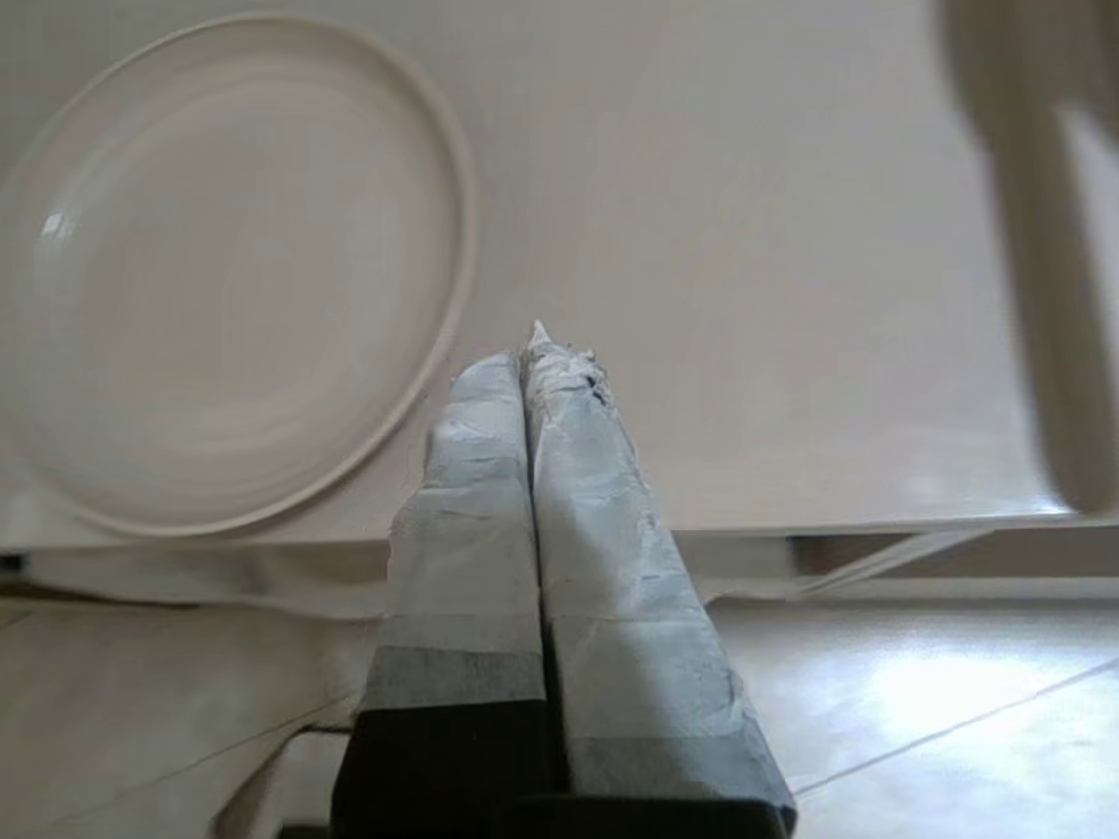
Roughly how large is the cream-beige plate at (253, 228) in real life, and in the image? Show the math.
Real size: about 19.9 cm
Edges: (58, 499), (384, 48)
Apparent size = sqrt((384 - 58)^2 + (499 - 48)^2) = 556 px
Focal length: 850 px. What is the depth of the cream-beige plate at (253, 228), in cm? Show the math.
Depth = focal length * real size / apparent size = 850 * 19.9 / 556 = 30.4 cm
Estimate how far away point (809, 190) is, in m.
0.28
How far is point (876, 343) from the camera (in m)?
0.26
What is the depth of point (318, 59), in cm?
33.3
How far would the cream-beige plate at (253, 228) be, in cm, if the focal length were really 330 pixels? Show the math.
Depth = focal length * real size / apparent size = 330 * 19.9 / 556 = 11.8 cm
